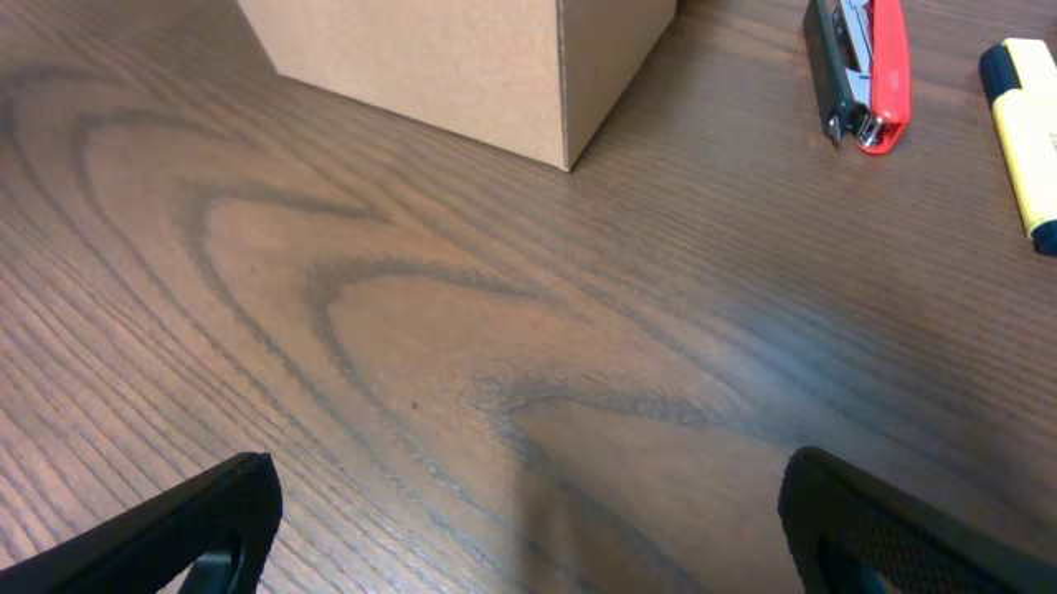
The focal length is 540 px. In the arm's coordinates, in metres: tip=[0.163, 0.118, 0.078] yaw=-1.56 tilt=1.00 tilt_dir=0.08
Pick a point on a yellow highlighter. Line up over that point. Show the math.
Yellow highlighter: pixel (1018, 71)
Going straight down, the gripper lands at: (554, 554)
Gap right in the image ≈ 0.214 m
Gap up in the image ≈ 0.194 m
Image right, in the arm's axes = (cos(yaw), sin(yaw)) = (cos(-1.56), sin(-1.56)) = (0.011, -1.000)
Image up, in the arm's axes = (-sin(yaw), cos(yaw)) = (1.000, 0.011)
Move = gap right × image right + gap up × image up = 0.214 × (0.011, -1.000) + 0.194 × (1.000, 0.011) = (0.196, -0.212) m
New position = tip + move = (0.163, 0.118) + (0.196, -0.212) = (0.359, -0.094) m
Length of the move = √(0.196² + (-0.212)²) = 0.289 m
Lined up before moving (within 0.02 m)? 0.289 ≥ 0.02, so no
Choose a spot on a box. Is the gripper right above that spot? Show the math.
Box: pixel (507, 71)
Going straight down, the gripper lands at: (554, 554)
Gap right in the image ≈ -0.012 m
Gap up in the image ≈ 0.169 m
Image right, in the arm's axes = (cos(yaw), sin(yaw)) = (cos(-1.56), sin(-1.56)) = (0.011, -1.000)
Image up, in the arm's axes = (-sin(yaw), cos(yaw)) = (1.000, 0.011)
Move = gap right × image right + gap up × image up = -0.012 × (0.011, -1.000) + 0.169 × (1.000, 0.011) = (0.169, 0.014) m
New position = tip + move = (0.163, 0.118) + (0.169, 0.014) = (0.332, 0.132) m
Length of the move = √(0.169² + 0.014²) = 0.170 m
Lined up (within 0.02 m)? 0.170 ≥ 0.02, so no
